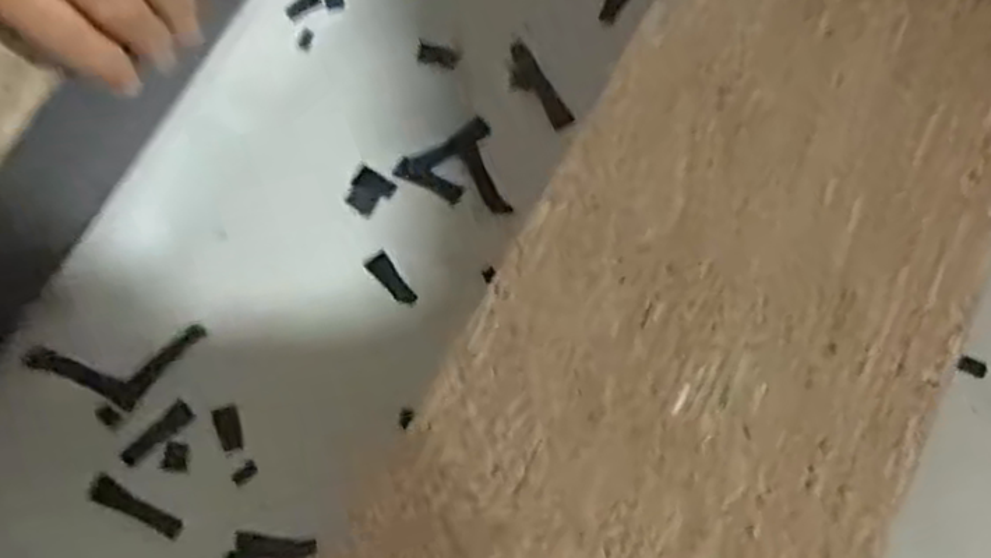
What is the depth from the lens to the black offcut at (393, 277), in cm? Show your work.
Edge pixels: (375, 255), (412, 304)
True span across the line of sight ≈ 2.9 cm
Span in the image = √((412 − 375)² + (304 − 255)²) = 61 px
Focal length ≈ 990 px
Depth = focal length × true span / span in the image = 990 × 2.9 / 61 = 47.1 cm
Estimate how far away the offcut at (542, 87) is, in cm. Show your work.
Edge pixels: (511, 43), (566, 126)
True span across the line of sight ≈ 5.1 cm
Span in the image = √((566 − 511)² + (126 − 43)²) = 100 px
Depth = focal length × true span / span in the image = 990 × 5.1 / 100 = 50.5 cm
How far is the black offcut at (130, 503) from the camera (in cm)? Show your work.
Edge pixels: (92, 482), (178, 535)
True span across the line of sight ≈ 4.3 cm
Span in the image = √((178 − 92)² + (535 − 482)²) = 101 px
Depth = focal length × true span / span in the image = 990 × 4.3 / 101 = 42.1 cm
